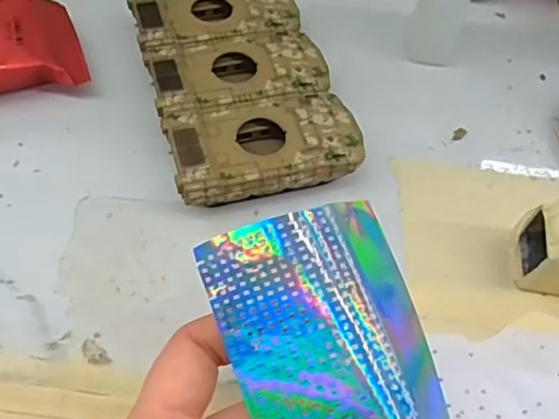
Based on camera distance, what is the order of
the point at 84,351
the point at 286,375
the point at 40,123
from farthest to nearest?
the point at 40,123 > the point at 84,351 > the point at 286,375

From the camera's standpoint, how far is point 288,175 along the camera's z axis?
277 mm

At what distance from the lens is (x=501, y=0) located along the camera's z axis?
40.2cm

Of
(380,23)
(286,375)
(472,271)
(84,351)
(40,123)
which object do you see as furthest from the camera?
(380,23)

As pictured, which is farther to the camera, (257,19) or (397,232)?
(257,19)

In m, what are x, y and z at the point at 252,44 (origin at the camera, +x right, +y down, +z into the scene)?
(-0.015, -0.093, 0.322)

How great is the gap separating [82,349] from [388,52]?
25.1cm

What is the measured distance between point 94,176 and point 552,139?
0.256 m

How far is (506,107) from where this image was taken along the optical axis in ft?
1.131

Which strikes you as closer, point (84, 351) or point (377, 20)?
point (84, 351)

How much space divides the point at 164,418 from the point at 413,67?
0.268 m

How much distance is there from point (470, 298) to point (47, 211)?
0.209 m

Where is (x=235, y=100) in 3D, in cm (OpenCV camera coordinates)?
(-2.3, -5.7, 29.8)

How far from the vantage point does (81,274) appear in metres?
0.263

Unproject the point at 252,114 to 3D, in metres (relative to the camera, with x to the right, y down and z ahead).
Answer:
(-0.014, -0.049, 0.294)

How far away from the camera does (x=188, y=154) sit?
0.273 meters

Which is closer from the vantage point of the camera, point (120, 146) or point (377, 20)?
point (120, 146)

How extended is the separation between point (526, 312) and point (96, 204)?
0.700ft

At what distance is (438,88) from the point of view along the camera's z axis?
0.347 m

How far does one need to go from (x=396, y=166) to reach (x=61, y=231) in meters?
0.177

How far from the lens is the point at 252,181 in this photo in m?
0.272

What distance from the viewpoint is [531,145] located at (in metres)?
0.330

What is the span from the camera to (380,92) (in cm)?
34.0
